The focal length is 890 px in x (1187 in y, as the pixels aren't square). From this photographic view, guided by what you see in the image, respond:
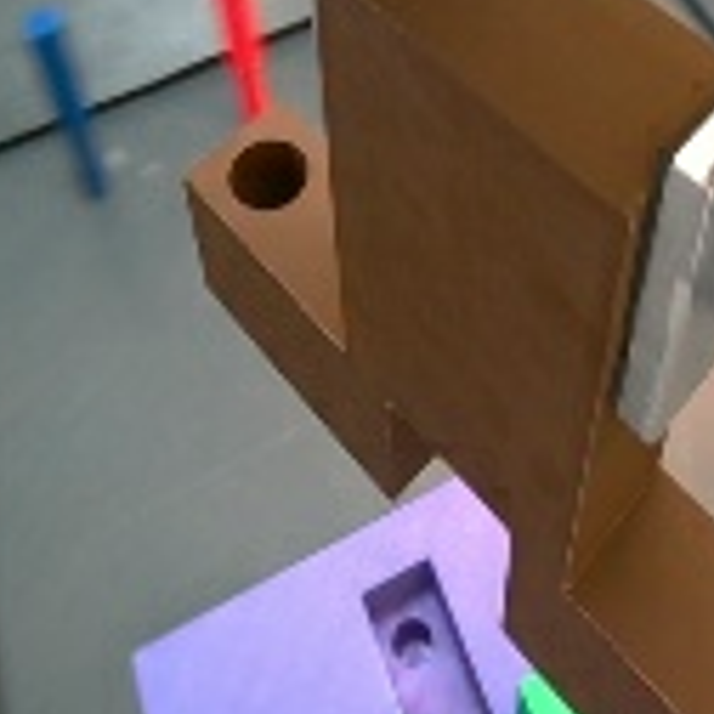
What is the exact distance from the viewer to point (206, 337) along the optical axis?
0.546 metres

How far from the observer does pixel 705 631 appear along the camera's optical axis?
0.554 ft

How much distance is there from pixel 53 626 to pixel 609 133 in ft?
1.345

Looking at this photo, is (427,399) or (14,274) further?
(14,274)

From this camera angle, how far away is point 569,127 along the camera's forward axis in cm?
12.5

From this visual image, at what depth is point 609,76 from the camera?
13.1 cm

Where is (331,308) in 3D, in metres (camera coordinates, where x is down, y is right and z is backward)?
(-0.009, -0.006, -0.216)

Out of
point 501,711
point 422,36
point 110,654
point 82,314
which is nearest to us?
point 422,36

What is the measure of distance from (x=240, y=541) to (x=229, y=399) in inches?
2.85

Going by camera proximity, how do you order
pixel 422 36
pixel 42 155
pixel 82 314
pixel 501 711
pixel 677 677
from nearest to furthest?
pixel 422 36 < pixel 677 677 < pixel 501 711 < pixel 82 314 < pixel 42 155

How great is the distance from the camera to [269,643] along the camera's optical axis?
1.269ft

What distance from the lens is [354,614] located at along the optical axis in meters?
0.389

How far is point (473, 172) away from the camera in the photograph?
138 millimetres

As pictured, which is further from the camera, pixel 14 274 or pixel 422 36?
pixel 14 274

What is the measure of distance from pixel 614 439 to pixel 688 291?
0.040 m

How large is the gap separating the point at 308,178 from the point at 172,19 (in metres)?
0.458

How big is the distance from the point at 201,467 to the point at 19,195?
0.224 meters

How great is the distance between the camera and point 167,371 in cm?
53.8

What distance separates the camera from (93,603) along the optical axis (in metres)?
0.469

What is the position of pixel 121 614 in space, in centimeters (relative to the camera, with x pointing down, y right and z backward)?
(9.9, -11.9, -46.4)

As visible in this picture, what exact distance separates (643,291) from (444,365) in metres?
0.053

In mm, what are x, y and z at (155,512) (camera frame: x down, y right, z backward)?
(64, -108, -491)

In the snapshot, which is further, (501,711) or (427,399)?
(501,711)
